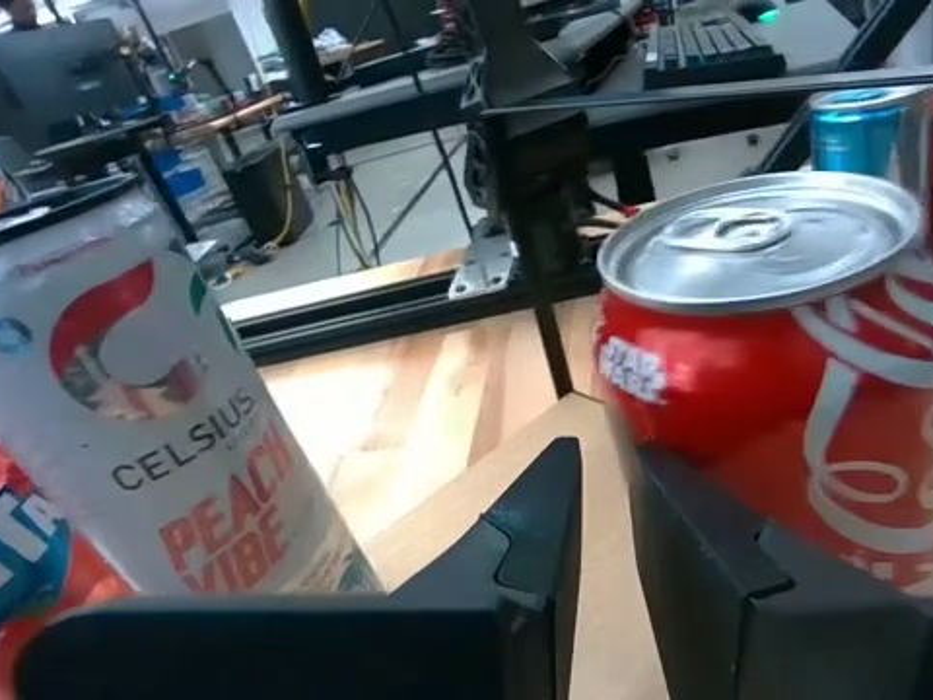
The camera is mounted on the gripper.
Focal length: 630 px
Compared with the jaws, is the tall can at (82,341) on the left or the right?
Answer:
left
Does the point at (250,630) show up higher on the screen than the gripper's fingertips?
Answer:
No.
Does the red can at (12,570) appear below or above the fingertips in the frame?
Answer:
Below.
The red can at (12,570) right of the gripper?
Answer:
No.
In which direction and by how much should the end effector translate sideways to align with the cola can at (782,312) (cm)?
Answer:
2.5 to the right
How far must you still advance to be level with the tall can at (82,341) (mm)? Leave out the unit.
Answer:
28
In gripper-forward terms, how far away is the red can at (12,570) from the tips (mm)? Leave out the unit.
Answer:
99
